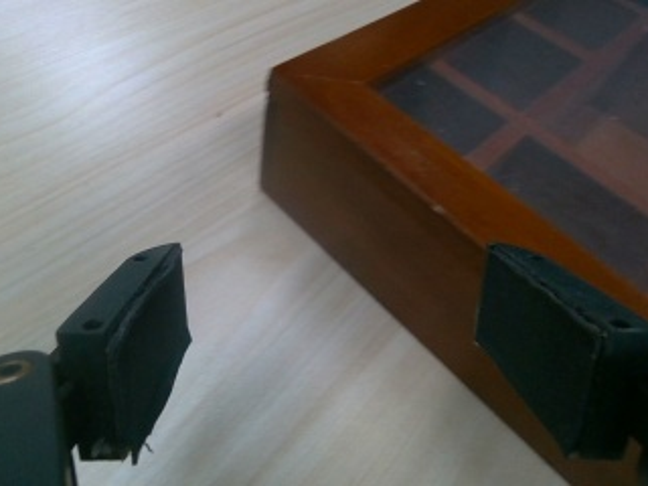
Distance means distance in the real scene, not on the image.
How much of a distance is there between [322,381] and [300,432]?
1.9 cm

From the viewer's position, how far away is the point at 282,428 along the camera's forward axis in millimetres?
145

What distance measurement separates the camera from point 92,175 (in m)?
0.183

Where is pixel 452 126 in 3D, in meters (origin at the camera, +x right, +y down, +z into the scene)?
(0.046, -0.042, 0.164)

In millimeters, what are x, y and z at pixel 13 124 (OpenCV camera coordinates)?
(-142, -54, 188)

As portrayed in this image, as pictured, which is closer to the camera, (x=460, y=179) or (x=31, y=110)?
(x=460, y=179)

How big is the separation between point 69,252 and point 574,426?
0.167 meters

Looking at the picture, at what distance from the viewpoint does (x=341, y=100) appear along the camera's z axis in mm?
152

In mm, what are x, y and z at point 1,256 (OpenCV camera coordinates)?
(-123, 5, 157)

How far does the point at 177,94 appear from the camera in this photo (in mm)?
216

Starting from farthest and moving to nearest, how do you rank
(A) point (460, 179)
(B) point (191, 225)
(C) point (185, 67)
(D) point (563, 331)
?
(C) point (185, 67), (B) point (191, 225), (A) point (460, 179), (D) point (563, 331)

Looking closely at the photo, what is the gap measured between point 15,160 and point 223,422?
0.468 ft

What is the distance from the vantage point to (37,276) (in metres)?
0.156

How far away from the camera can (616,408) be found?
0.233 ft

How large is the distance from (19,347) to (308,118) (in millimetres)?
127

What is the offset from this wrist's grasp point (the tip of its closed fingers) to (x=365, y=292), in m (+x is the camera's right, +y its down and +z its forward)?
(0.016, 0.012, 0.064)

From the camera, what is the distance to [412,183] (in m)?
0.138

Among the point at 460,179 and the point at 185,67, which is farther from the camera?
the point at 185,67

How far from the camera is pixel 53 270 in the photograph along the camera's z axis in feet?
0.519

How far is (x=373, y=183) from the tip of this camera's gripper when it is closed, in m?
0.045

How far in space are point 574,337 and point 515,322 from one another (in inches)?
0.58

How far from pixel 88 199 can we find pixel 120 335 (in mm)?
134

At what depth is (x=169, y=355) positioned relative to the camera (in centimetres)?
8.4

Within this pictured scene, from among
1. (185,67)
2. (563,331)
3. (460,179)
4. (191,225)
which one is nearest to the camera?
(563,331)

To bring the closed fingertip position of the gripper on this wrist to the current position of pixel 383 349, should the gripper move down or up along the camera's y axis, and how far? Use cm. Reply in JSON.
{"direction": "down", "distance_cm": 3.2}

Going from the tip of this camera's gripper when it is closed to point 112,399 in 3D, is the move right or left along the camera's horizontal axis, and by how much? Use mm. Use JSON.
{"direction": "left", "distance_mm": 33}

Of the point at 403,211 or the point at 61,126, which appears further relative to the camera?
the point at 61,126
